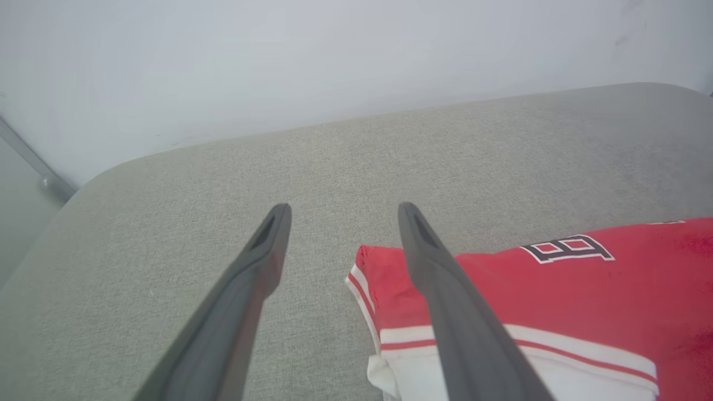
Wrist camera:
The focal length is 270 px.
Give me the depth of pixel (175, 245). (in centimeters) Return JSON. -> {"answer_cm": 27.3}
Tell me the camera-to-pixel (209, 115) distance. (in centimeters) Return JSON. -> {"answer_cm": 59.4}
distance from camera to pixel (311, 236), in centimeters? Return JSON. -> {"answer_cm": 26.6}
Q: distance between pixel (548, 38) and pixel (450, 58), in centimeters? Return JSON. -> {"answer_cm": 23.6}
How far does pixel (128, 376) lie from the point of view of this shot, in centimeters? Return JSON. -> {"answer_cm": 18.9}
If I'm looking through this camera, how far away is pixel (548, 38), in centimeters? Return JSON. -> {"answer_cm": 59.9}
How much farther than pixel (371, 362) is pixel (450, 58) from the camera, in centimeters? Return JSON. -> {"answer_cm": 41.1}
